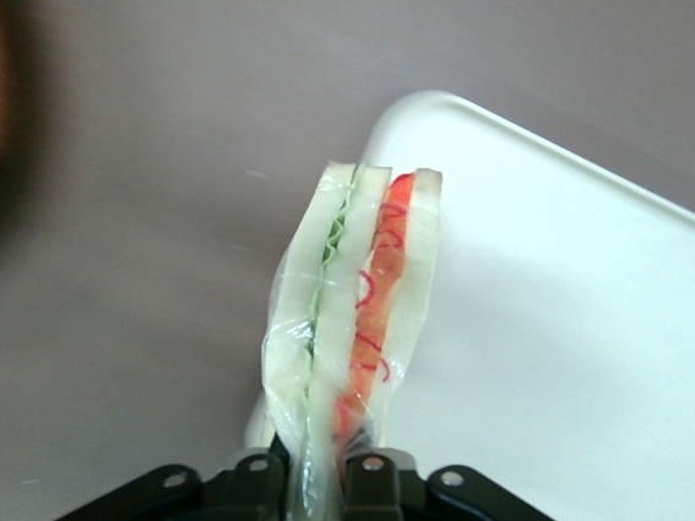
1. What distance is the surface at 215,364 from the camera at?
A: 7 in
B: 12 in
B
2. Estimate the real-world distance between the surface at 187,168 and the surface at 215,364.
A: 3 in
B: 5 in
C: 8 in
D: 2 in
B
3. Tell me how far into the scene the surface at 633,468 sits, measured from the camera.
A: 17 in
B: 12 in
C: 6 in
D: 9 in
B
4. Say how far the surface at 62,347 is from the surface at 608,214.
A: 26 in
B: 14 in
B
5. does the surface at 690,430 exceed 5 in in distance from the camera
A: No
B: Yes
B
